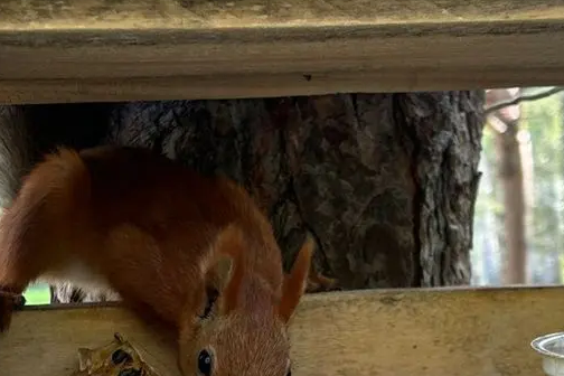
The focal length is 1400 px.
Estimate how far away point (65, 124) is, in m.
0.958
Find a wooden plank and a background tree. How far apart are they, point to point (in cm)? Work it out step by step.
Wooden plank: at (272, 85), depth ≈ 72.4 cm
Background tree: at (329, 172), depth ≈ 90.6 cm
Difference in the image plane ≈ 5.3 cm
Depth difference = 90.6 − 72.4 = 18.2 cm
Straight-line distance = √(difference in the image plane² + depth difference²) = √(5.3² + 18.2²) = 19.0 cm
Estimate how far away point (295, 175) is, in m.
0.903
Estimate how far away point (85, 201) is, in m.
0.774
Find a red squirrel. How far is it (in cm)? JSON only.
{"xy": [153, 260], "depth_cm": 74.1}
